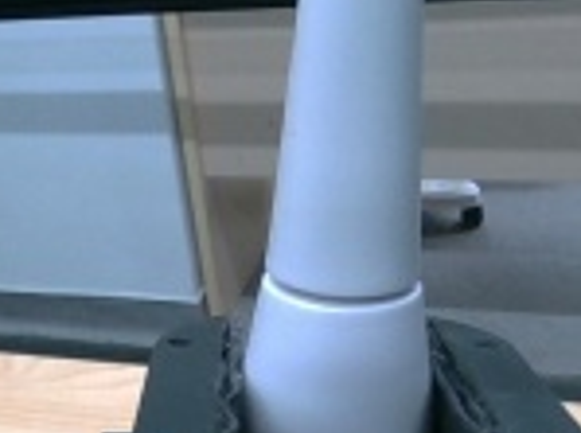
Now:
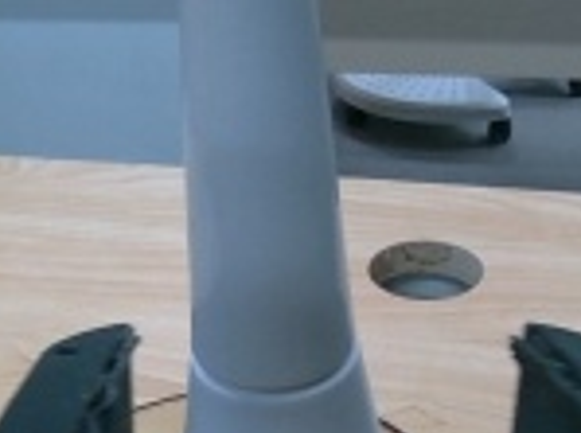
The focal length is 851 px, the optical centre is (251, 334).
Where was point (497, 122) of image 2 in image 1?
[469, 209]
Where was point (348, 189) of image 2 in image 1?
hidden
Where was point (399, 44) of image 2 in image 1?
hidden
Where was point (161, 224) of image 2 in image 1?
out of view
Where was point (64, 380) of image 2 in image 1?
on the gripper
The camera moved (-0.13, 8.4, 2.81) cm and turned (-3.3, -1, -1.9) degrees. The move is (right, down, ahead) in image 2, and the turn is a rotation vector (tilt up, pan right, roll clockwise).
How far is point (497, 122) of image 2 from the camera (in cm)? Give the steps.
In image 1: (469, 209)
Lens distortion: small
Corrected for the turn = (469, 209) rotated by (3.3, 1, 1.9) degrees = (492, 165)
Disparity in y = 165 - 122 = 43 px
Pixels from centre = 165 - 334 = -169 px
Depth = (focal length · move down - pixels from centre · move ahead) / disparity = (851 · 8.4 - (-169) · 2.81) / 43 = (7148.4 - (-474.89)) / 43 = 7623.29 / 43 = 177.3 cm
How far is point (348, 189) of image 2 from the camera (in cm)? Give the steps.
In image 1: hidden, so can't triangulate
Estimated depth ≈ 44.4 cm
